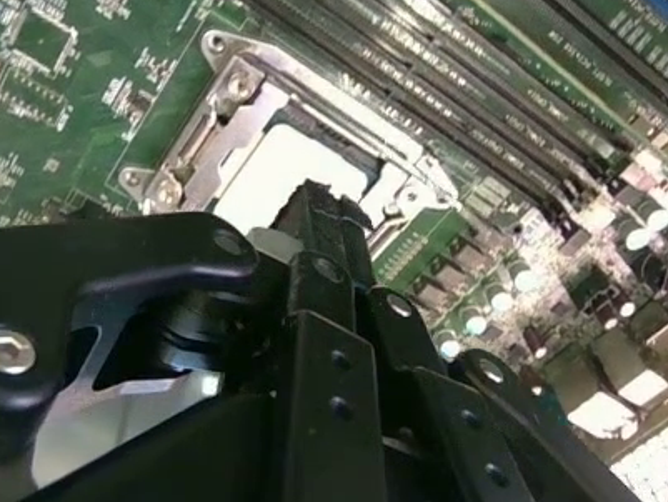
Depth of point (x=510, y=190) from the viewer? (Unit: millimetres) approx. 238 millimeters
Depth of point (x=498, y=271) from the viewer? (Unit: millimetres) approx. 257 millimeters
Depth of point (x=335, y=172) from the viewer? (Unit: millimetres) approx. 221 millimeters
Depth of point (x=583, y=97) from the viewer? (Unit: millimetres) approx. 220 millimeters
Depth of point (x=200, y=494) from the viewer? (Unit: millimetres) approx. 68 millimeters
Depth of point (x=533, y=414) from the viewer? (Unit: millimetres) approx. 112 millimeters
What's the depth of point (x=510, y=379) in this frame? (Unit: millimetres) approx. 120 millimeters
